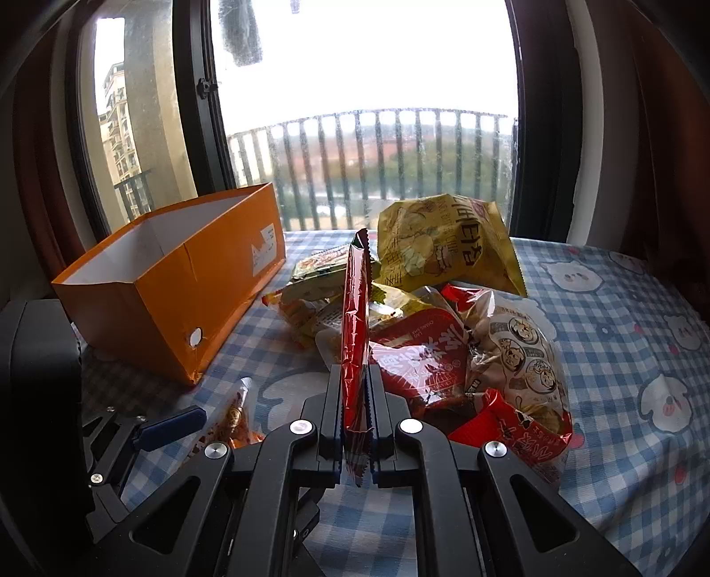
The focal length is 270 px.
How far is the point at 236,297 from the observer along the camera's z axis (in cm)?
27.2

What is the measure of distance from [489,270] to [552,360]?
0.123 metres

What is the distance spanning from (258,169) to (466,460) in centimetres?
72.4

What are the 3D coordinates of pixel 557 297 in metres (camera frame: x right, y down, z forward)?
(0.239, -0.008, 0.256)

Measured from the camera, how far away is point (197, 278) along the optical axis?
20.3cm

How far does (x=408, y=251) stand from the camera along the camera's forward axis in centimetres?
27.3

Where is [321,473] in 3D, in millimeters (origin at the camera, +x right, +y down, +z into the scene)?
(-9, 46, 64)

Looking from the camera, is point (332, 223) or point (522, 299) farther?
point (332, 223)

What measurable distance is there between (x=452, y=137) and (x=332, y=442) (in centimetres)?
60.0

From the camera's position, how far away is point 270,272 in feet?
1.116

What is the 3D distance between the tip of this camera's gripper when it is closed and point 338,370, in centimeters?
2.2

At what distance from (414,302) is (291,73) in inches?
23.17

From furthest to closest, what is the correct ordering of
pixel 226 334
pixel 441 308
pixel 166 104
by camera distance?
1. pixel 166 104
2. pixel 226 334
3. pixel 441 308

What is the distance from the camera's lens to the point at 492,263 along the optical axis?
0.230 metres

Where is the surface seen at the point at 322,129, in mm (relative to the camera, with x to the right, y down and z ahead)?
(-71, -392, 522)

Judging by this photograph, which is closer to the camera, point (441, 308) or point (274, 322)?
point (441, 308)

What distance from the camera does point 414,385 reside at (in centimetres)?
15.8

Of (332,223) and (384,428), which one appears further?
(332,223)

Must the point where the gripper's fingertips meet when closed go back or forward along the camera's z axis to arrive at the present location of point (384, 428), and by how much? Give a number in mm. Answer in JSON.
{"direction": "back", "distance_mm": 51}

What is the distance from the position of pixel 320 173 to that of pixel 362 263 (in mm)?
546

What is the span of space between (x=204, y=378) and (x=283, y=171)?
0.555 metres

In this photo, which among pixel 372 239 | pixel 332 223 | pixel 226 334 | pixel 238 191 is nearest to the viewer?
pixel 226 334

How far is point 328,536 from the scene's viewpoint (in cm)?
11.4

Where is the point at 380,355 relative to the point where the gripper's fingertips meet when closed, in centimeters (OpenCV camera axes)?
(1.7, -0.2, 5.2)

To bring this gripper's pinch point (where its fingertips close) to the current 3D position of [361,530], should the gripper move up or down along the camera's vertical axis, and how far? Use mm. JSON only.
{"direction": "down", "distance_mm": 92}

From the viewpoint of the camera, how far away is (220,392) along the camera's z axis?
0.670 feet

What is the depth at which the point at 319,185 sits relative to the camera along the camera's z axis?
614 millimetres
